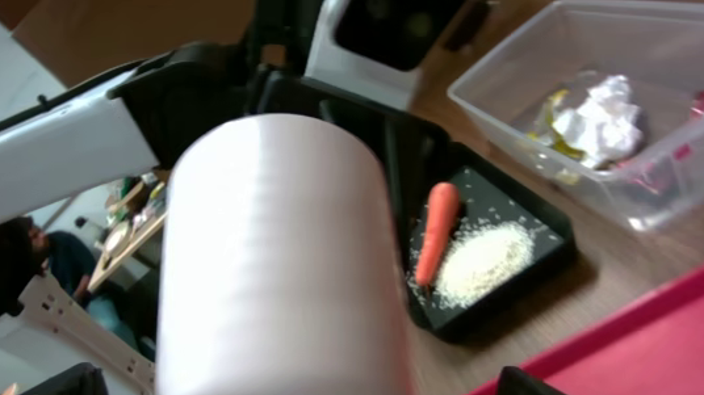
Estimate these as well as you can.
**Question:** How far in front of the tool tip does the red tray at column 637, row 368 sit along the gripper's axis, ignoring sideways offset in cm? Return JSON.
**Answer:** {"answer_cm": 18.5}

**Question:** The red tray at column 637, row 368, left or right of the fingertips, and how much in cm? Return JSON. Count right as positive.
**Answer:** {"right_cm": 26.5}

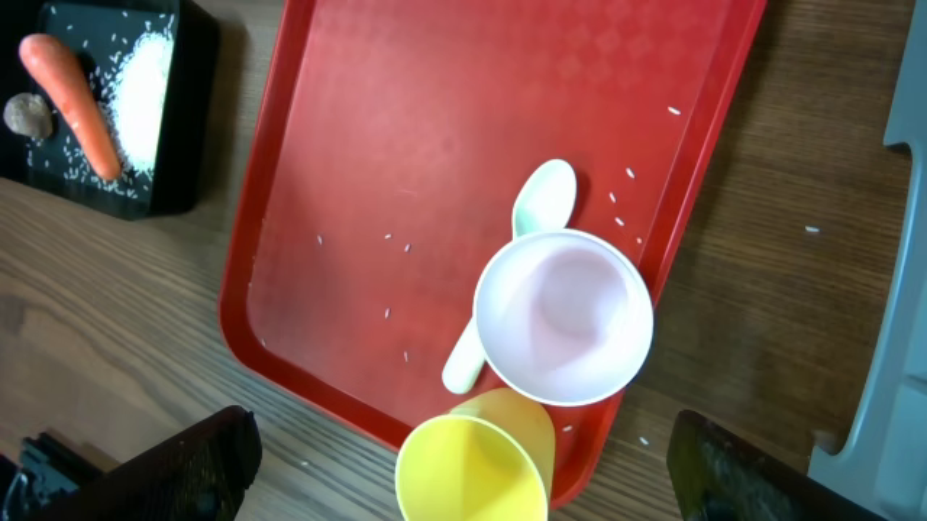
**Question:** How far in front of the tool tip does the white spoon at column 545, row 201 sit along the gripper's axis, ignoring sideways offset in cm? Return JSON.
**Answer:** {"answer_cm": 19.2}

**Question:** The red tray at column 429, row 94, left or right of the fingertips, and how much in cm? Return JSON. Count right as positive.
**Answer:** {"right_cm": -2.1}

